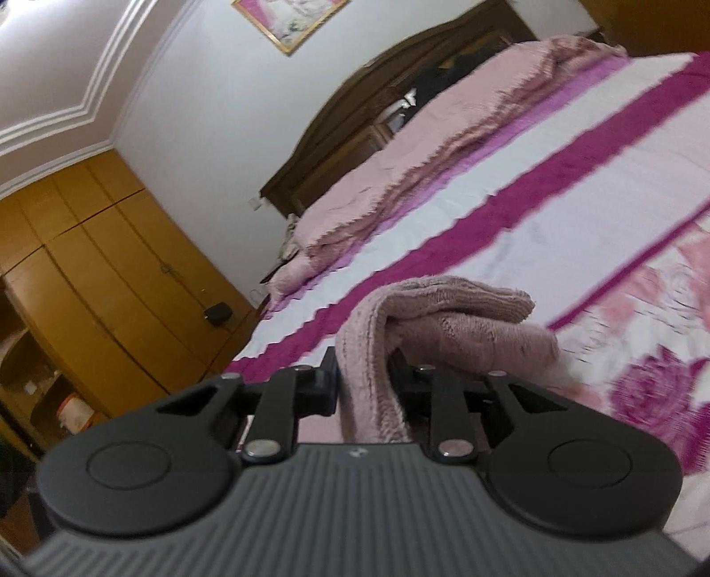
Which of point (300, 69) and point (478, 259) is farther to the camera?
point (300, 69)

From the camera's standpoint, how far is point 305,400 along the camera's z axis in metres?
0.091

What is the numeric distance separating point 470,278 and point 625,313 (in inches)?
8.65

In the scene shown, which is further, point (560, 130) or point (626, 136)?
point (560, 130)

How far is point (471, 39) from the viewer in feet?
4.889

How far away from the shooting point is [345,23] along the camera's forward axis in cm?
162.3

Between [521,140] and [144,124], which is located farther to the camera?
[144,124]

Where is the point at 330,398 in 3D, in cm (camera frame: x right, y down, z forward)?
(-0.9, 3.7, 9.2)

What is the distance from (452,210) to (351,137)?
4.892ft

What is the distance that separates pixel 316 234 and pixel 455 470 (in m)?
1.179

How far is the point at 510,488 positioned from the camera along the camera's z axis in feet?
0.139

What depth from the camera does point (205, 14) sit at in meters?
1.668

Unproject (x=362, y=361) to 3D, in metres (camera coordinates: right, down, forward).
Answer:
(0.001, 0.028, 0.103)

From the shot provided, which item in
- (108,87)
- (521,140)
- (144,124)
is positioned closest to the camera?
(521,140)

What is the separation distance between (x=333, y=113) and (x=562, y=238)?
191.4cm

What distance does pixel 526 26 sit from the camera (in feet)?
4.487

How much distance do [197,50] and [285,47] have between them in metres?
0.762

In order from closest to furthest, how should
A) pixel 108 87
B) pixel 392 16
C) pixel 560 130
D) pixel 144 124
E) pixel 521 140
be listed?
pixel 560 130, pixel 521 140, pixel 392 16, pixel 108 87, pixel 144 124

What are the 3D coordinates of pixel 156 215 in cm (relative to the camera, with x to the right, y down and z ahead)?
(-182.3, -52.1, 251.5)

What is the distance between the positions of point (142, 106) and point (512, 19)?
2897mm

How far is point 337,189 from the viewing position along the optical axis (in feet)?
5.017

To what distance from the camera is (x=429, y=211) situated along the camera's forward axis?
0.787m

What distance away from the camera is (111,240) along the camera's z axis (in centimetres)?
202.8
